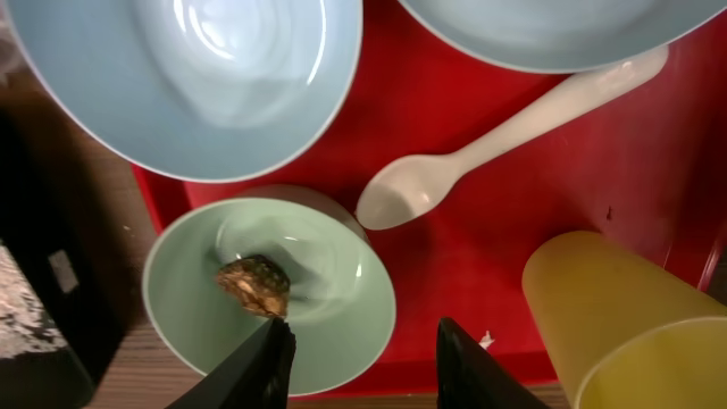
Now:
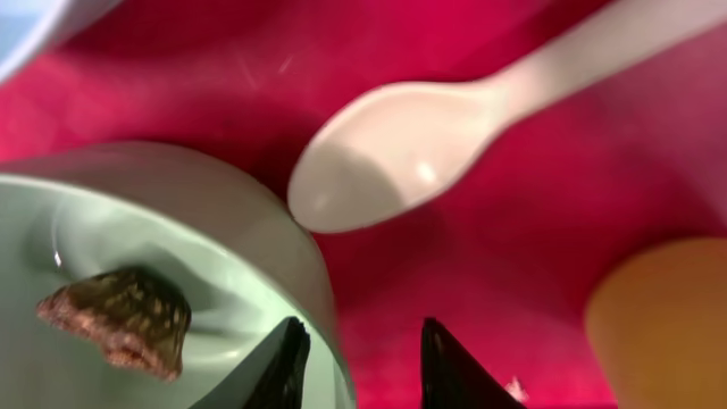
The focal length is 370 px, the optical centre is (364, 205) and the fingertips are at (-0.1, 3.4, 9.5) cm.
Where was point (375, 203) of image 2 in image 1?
[400, 214]
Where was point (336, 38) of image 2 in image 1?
[380, 134]
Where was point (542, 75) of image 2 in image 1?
[482, 149]
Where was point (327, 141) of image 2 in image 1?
[376, 183]
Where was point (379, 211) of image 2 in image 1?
[402, 219]
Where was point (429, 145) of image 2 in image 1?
[426, 185]
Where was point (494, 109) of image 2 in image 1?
[459, 166]
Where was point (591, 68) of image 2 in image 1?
[507, 144]
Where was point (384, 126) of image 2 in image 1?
[404, 176]
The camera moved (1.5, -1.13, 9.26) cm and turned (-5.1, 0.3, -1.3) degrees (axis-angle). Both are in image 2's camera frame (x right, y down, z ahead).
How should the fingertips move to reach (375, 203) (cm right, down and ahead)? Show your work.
In image 1: (400, 214)
Lens distortion: small
With the camera's turn undone = (400, 214) rotated by (5.1, -0.3, 1.3) degrees = (398, 182)
Parallax in x = 398 - 375 = 23 px
Pixels from centre = 398 - 364 = 34 px
Depth = (focal length * move right - pixels from centre * move ahead) / parallax = (370 * 1.5 - 34 * 9.26) / 23 = (555 - 314.84) / 23 = 240.16 / 23 = 10.4 cm
Right of the camera = (x - centre x) * depth / focal length = (375 - 364) * 10.4 / 370 = 0.3 cm
Down from the camera = (y - centre y) * depth / focal length = (203 - 205) * 10.4 / 370 = -0.1 cm
Offset = (right, down, depth) - fingertips = (0.3, -0.1, 10.4) - (-0.1, 3.4, 9.5) = (0.4, -3.5, 0.9) cm
Between the fingers? no
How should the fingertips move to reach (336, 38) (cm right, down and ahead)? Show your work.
In image 1: (380, 134)
Lens distortion: small
With the camera's turn undone = (380, 134) rotated by (5.1, -0.3, 1.3) degrees = (380, 100)
Parallax in y = 100 - 38 = 62 px
Pixels from centre = 100 - 205 = -105 px
Depth = (focal length * move down - pixels from centre * move ahead) / parallax = (370 * (-1.13) - (-105) * 9.26) / 62 = (-418.1 - (-972.3)) / 62 = 554.2 / 62 = 8.9 cm
Right of the camera = (x - centre x) * depth / focal length = (336 - 364) * 8.9 / 370 = -0.7 cm
Down from the camera = (y - centre y) * depth / focal length = (38 - 205) * 8.9 / 370 = -4.0 cm
Offset = (right, down, depth) - fingertips = (-0.7, -4.0, 8.9) - (-0.1, 3.4, 9.5) = (-0.6, -7.4, -0.6) cm
Between the fingers? no
